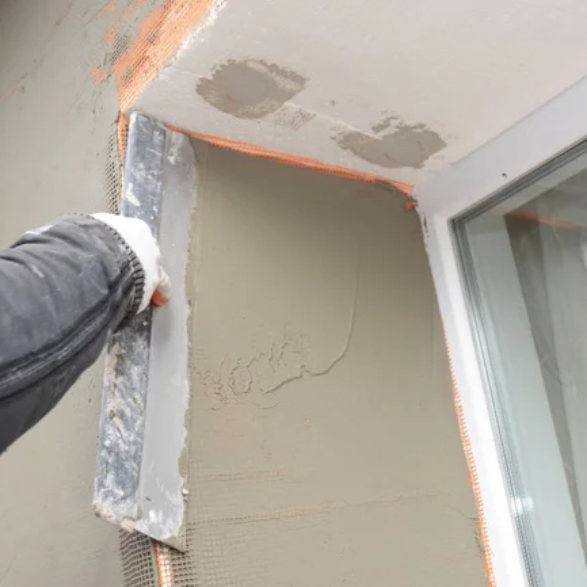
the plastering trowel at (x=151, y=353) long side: 0.43 m.
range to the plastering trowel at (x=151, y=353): 1.06 m.
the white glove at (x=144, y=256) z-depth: 1.01 m.
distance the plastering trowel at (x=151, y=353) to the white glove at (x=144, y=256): 0.11 m.
